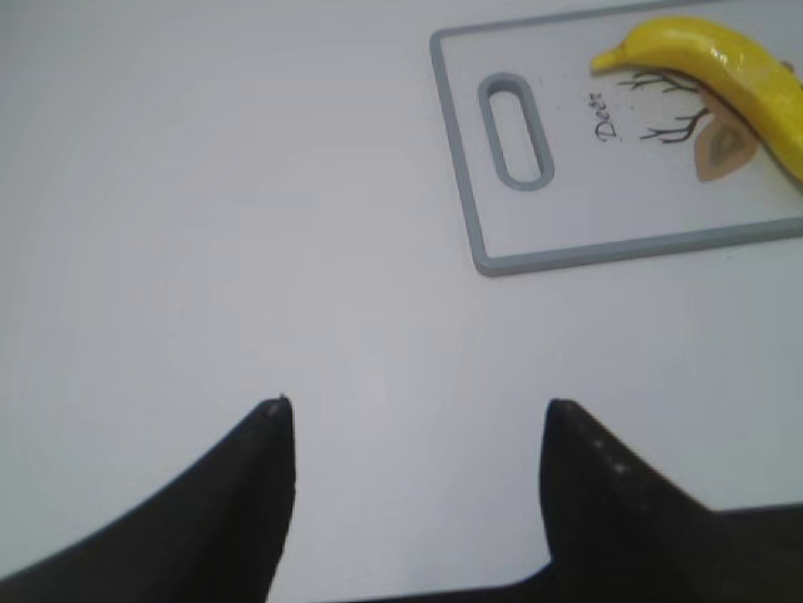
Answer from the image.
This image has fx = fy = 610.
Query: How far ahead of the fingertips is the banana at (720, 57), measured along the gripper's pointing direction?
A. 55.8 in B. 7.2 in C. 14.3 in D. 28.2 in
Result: C.
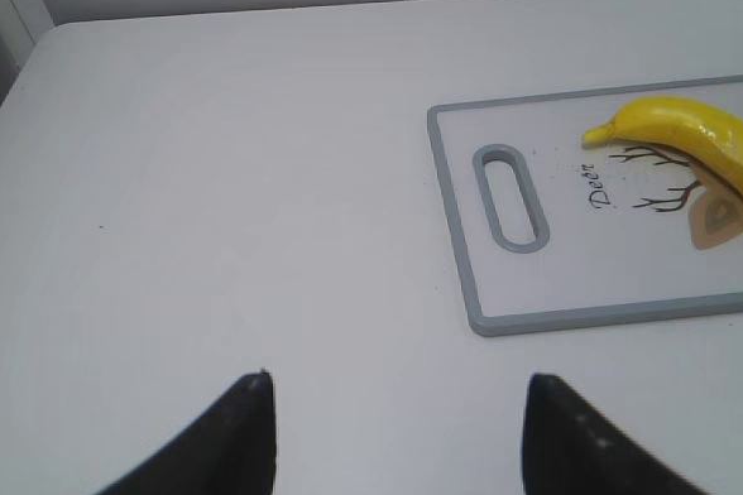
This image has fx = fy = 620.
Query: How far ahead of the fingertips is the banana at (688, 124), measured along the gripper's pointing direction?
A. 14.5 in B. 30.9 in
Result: A.
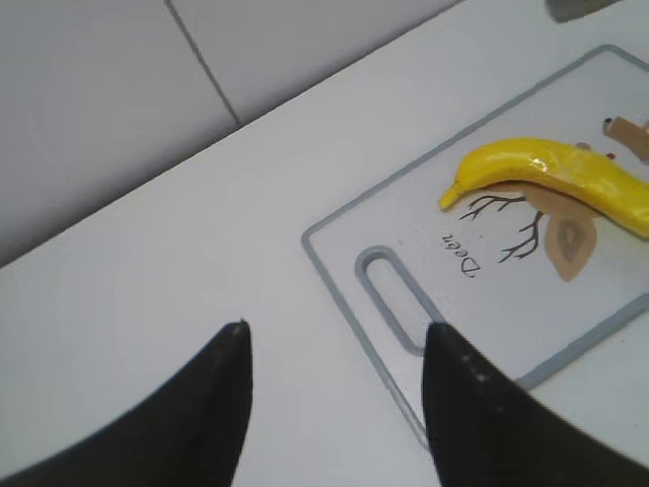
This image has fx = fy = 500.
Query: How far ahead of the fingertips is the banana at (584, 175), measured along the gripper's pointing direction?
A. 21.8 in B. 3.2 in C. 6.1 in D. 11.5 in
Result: D.
